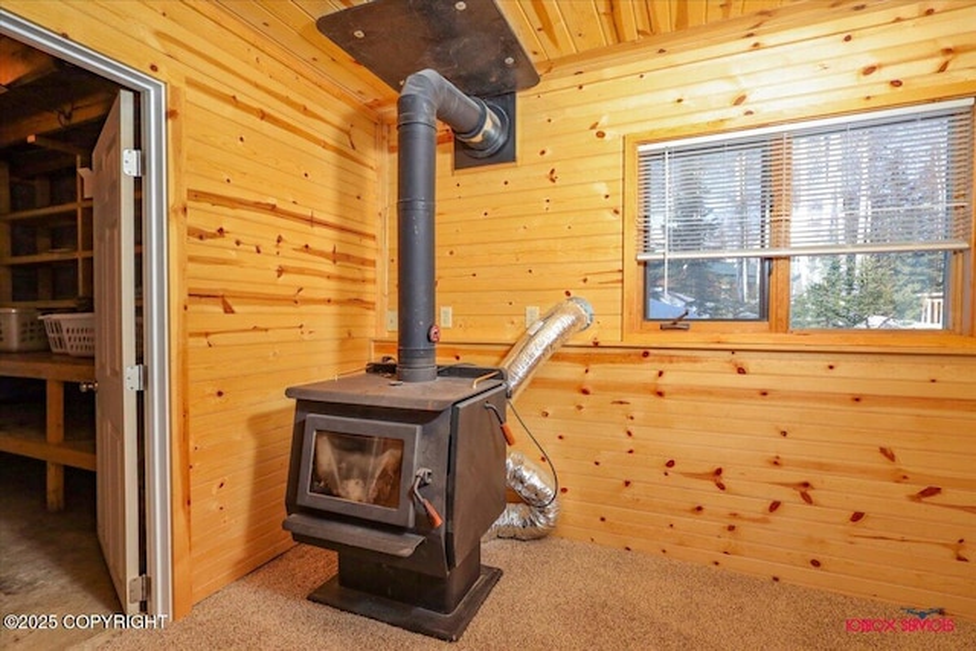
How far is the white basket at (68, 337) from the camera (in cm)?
231.2
